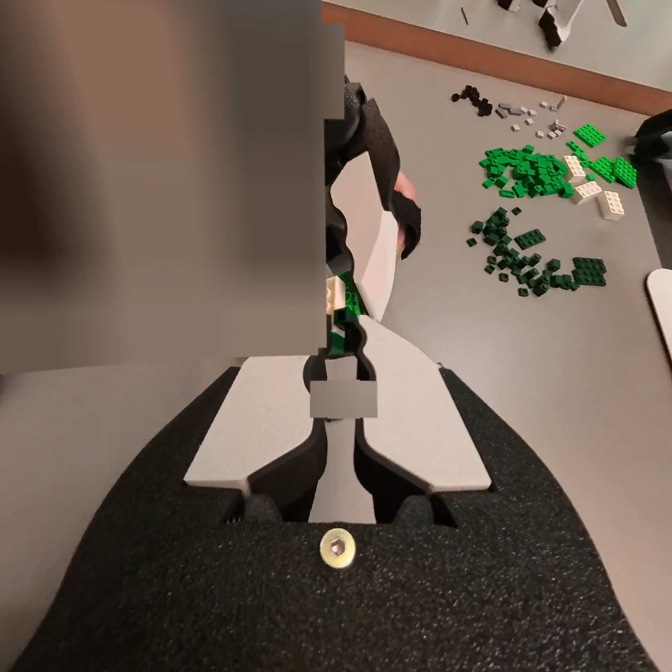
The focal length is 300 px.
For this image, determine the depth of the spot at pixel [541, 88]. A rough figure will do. ~42cm
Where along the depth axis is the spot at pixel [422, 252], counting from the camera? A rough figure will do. ~29cm
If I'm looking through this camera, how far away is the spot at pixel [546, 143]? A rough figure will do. ~38cm
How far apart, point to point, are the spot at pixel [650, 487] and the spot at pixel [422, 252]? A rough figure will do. ~27cm
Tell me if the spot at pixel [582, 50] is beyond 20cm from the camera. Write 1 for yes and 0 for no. 1
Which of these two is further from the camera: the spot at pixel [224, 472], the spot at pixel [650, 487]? the spot at pixel [650, 487]
